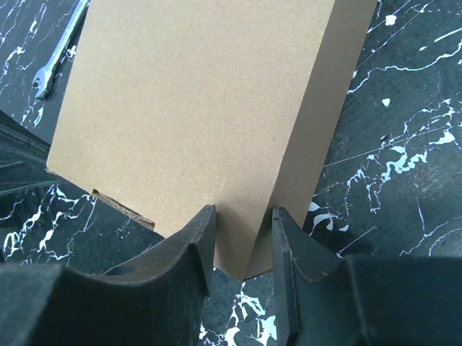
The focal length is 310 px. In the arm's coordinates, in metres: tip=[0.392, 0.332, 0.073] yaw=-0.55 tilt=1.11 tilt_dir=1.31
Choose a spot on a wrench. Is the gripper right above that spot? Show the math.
Wrench: at (44, 77)
Going straight down, the gripper lands at: (244, 213)
Error right in the picture ≈ -0.299 m
Error up in the picture ≈ 0.164 m
Picture right, in the arm's axes = (cos(yaw), sin(yaw)) = (cos(-0.55), sin(-0.55)) = (0.853, -0.523)
Picture up, in the arm's axes = (-sin(yaw), cos(yaw)) = (0.523, 0.853)
Move = error right × picture right + error up × picture up = -0.299 × (0.853, -0.523) + 0.164 × (0.523, 0.853) = (-0.169, 0.296) m
New position = tip + move = (0.392, 0.332) + (-0.169, 0.296) = (0.223, 0.628) m
Length of the move = √((-0.169)² + 0.296²) = 0.341 m
Lined up (within 0.02 m)? 0.341 ≥ 0.02, so no
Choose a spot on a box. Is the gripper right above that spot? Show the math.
Box: at (209, 81)
Going straight down, the gripper lands at: (244, 213)
Error right in the picture ≈ -0.016 m
Error up in the picture ≈ 0.068 m
Picture right, in the arm's axes = (cos(yaw), sin(yaw)) = (cos(-0.55), sin(-0.55)) = (0.853, -0.523)
Picture up, in the arm's axes = (-sin(yaw), cos(yaw)) = (0.523, 0.853)
Move = error right × picture right + error up × picture up = -0.016 × (0.853, -0.523) + 0.068 × (0.523, 0.853) = (0.022, 0.066) m
New position = tip + move = (0.392, 0.332) + (0.022, 0.066) = (0.414, 0.398) m
Length of the move = √(0.022² + 0.066²) = 0.070 m
Lined up (within 0.02 m)? 0.070 ≥ 0.02, so no
